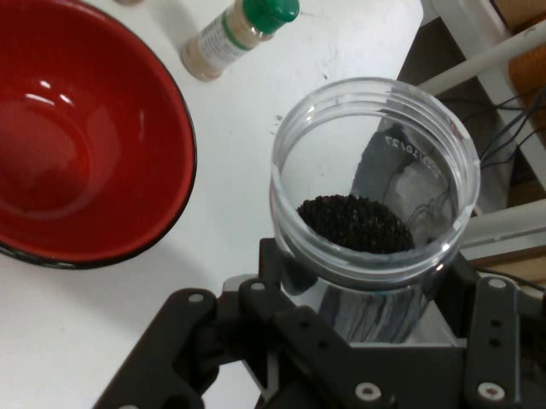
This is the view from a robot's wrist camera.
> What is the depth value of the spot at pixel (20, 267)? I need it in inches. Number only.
11.5
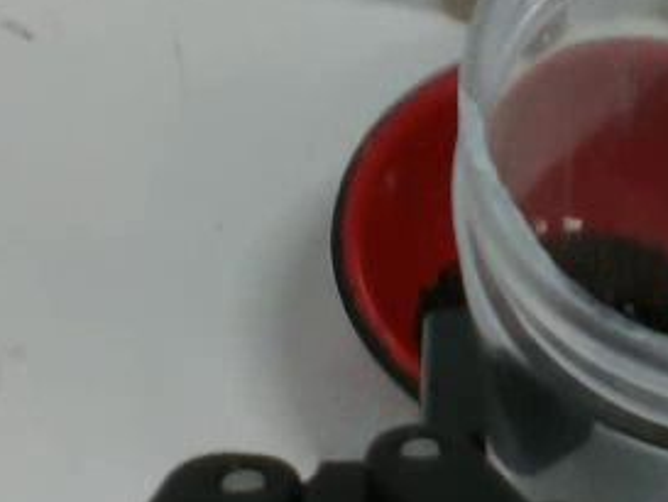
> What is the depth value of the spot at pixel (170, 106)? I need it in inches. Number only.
21.0
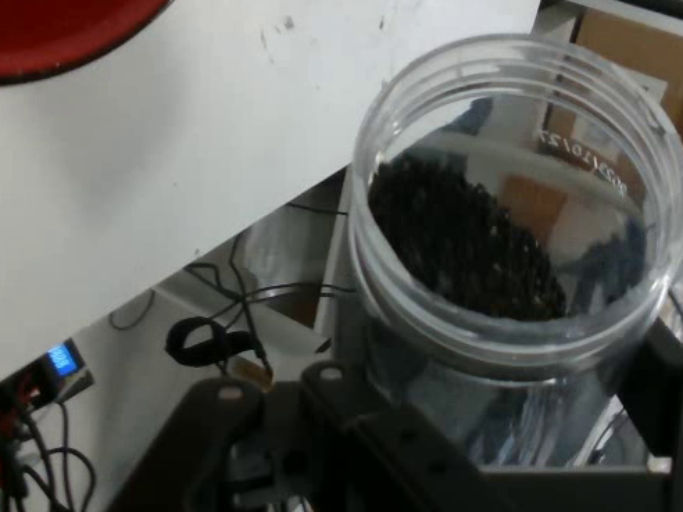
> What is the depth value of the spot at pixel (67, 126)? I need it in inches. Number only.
11.5
